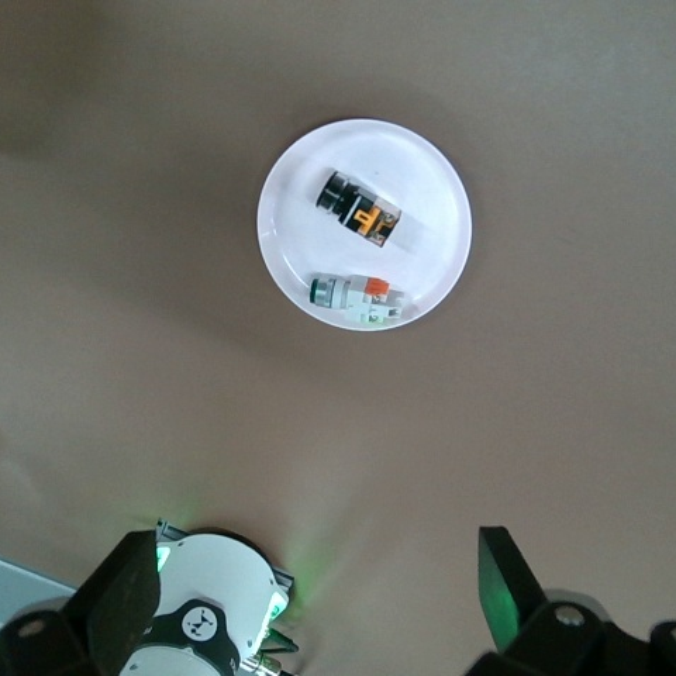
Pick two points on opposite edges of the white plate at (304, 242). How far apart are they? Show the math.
Real size ≈ 18.4 cm
Opposite edges: (258, 225), (471, 225)
Size in the image = 471 − 258 = 213 px
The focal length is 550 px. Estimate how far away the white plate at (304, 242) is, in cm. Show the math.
Distance = focal length × real size / size in the image = 550 × 18.4 / 213 = 47.5 cm
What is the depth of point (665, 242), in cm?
45.3
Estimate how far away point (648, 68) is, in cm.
39.9
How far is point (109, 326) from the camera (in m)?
0.566
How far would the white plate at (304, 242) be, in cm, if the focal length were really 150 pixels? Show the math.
Distance = focal length × real size / size in the image = 150 × 18.4 / 213 = 13.0 cm
